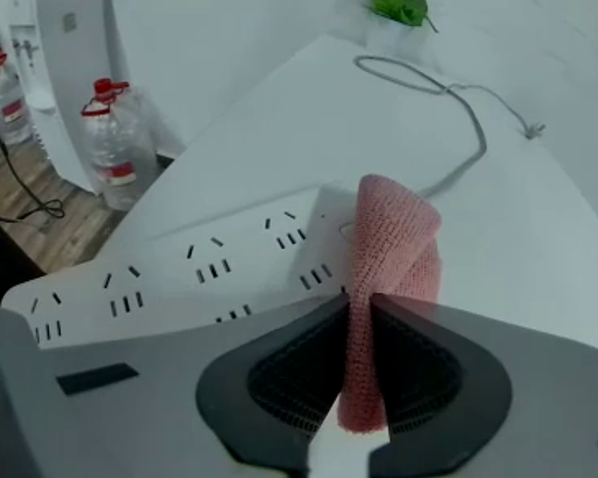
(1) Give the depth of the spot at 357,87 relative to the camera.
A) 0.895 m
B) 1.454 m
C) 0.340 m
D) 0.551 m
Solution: C
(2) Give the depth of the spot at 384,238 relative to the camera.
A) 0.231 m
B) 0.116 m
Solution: B
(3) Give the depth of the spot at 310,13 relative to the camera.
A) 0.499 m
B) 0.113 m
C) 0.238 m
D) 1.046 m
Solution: A
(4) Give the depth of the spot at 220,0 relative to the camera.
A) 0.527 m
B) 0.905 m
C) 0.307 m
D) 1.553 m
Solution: A
